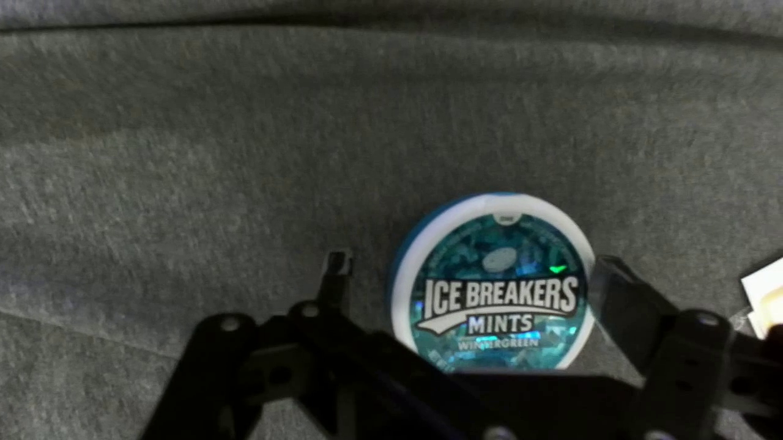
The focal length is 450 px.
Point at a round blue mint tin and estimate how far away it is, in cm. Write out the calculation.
Pixel: (493, 263)
Endpoints: (390, 283), (586, 280)
Apparent size = √((586 − 390)² + (283 − 280)²) = 196 px
Physical size ≈ 7.4 cm
Depth = focal length × physical size / apparent size = 450 × 7.4 / 196 = 17.0 cm
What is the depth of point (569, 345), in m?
0.17
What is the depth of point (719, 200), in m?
0.20
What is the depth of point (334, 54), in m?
0.15
